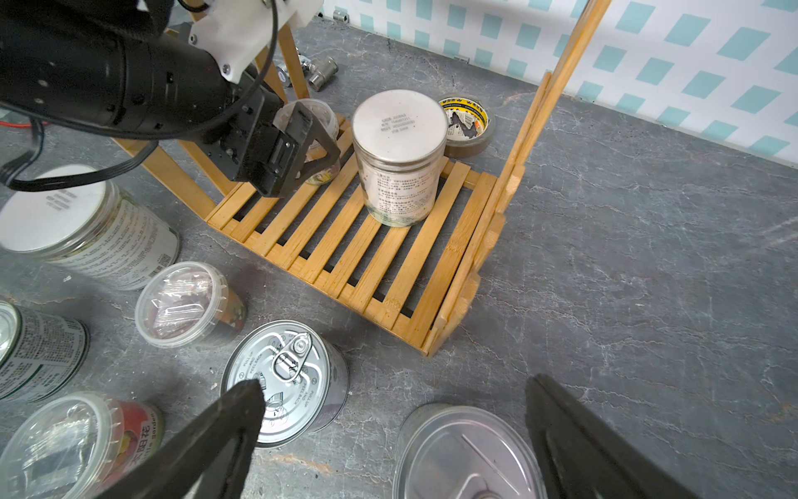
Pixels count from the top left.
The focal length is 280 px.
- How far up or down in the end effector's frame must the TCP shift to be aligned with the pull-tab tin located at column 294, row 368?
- down 2.9 inches
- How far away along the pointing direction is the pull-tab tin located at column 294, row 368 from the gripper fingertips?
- approx. 3.0 inches
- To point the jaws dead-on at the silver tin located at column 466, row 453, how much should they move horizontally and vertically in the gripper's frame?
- right 1.5 inches, down 2.7 inches
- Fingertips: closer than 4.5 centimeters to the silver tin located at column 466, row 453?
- no
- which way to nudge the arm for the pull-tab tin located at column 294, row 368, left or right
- left
